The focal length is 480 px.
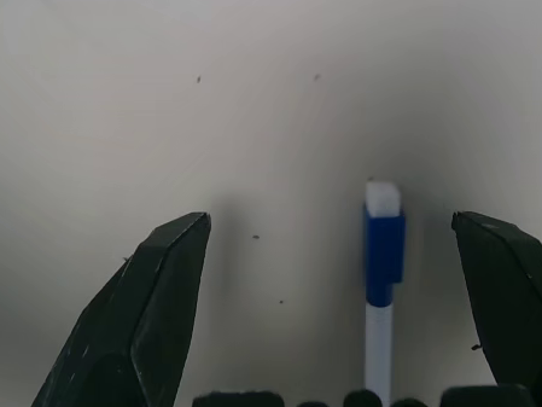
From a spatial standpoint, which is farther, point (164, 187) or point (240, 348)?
point (240, 348)

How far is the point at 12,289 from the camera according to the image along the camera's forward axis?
16.5cm

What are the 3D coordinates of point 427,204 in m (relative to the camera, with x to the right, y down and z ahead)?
(0.050, 0.000, 0.152)

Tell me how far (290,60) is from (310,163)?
0.031 m

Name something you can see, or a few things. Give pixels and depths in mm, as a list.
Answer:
- white pen (383, 249): 149 mm

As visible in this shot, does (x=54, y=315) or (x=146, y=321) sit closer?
(x=146, y=321)

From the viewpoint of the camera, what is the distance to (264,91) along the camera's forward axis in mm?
138

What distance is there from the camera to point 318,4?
0.129 meters

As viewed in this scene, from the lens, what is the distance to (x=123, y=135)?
5.66 inches

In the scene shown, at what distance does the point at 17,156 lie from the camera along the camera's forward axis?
5.77 inches

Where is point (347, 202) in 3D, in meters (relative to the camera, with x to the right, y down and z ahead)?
(0.024, -0.001, 0.152)

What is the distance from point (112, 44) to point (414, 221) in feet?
0.349

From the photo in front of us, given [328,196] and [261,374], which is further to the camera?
[261,374]

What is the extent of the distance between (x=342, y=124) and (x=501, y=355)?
7.6 cm

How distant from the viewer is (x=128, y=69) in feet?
0.446

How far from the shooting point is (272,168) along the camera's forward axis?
147 millimetres

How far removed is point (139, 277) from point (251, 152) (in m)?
0.064

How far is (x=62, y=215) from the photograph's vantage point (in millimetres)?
154
